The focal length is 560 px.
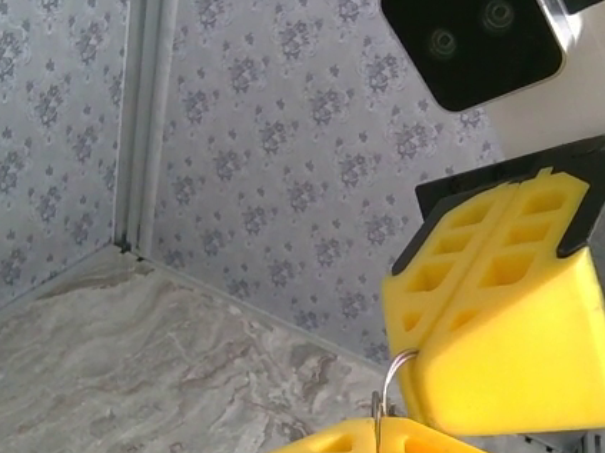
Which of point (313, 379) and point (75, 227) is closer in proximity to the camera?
point (313, 379)

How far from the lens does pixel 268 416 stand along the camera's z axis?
0.646m

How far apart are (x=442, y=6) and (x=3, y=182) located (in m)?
0.630

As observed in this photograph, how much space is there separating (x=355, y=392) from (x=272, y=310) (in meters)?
0.220

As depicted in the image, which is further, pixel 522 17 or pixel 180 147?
pixel 180 147

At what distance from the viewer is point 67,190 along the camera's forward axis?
0.761m

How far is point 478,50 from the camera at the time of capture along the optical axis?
14.8 centimetres

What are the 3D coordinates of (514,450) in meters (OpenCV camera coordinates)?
(0.267, 0.285, 0.676)

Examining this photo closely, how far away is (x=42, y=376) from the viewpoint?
634 mm

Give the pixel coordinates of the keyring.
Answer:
(389,390)

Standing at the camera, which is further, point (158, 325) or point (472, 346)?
point (158, 325)

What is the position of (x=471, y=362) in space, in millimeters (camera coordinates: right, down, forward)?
(30, 24, 97)

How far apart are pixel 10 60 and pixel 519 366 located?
2.088 feet

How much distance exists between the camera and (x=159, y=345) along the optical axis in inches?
27.82

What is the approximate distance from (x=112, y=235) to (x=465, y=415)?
85.3cm

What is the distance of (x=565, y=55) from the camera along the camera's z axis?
0.450 ft

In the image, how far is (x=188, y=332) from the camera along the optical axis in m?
0.737

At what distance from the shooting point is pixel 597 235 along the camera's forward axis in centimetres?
10.0
